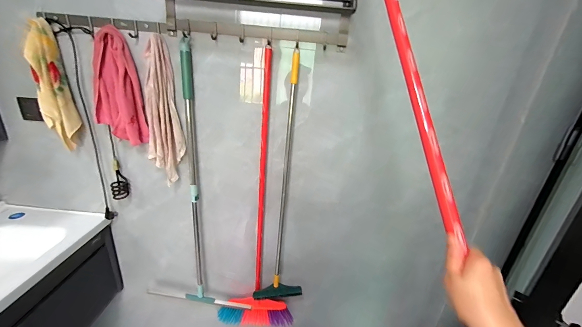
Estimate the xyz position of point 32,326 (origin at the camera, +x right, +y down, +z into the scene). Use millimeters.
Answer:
(-820, 518, 786)

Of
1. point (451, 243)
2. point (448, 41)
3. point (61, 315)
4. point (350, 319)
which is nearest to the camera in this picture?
point (451, 243)

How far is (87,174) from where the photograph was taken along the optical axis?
3.514 feet

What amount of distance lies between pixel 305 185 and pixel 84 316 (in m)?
1.018

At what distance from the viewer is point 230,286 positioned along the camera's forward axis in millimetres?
1136

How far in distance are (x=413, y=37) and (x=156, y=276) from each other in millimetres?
1471

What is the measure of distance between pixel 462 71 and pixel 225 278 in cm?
123.4

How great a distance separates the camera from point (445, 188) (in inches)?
14.42

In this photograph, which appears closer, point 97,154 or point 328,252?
point 97,154

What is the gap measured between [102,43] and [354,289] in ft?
4.815

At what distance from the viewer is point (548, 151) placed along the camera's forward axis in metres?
0.827

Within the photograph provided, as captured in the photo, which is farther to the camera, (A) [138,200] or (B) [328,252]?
(B) [328,252]

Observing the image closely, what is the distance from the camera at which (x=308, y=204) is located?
1153mm

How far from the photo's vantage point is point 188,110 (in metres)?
0.893

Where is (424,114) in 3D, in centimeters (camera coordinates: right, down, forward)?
(21.5, -7.9, 39.9)

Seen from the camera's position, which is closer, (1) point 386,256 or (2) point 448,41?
(2) point 448,41

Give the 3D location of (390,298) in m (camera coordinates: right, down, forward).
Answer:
(0.491, 0.668, 1.223)

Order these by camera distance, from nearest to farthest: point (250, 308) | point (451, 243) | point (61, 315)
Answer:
point (451, 243)
point (61, 315)
point (250, 308)

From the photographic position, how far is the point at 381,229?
1164mm

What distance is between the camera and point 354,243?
1229mm

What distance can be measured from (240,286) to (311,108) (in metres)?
0.856

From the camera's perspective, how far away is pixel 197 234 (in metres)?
1.062

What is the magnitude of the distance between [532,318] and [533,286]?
5.9cm
